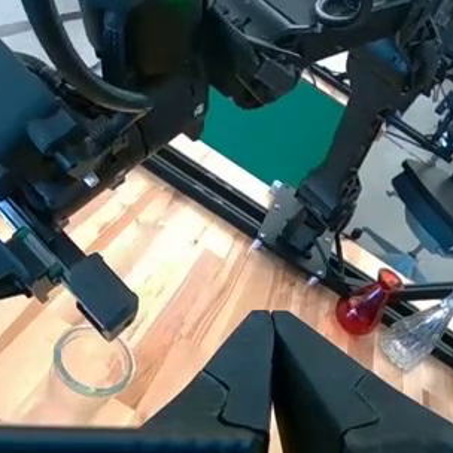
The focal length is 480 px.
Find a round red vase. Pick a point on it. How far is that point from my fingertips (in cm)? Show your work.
Where the fingertips would meet: pixel (275, 333), depth ≈ 11.0 cm
Round red vase: pixel (358, 310), depth ≈ 71.1 cm
Forward = object depth − fingertip depth = 71.1 − 11.0 = 60.1 cm
Right of the fingertips ≈ 17.8 cm
Down from the fingertips ≈ 7.2 cm
Total distance = √(forward² + right² + down²) = √(60.1² + 17.8² + 7.2²) = 63.1 cm
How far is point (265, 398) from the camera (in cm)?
6.5
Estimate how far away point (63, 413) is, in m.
0.432
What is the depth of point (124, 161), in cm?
25.5
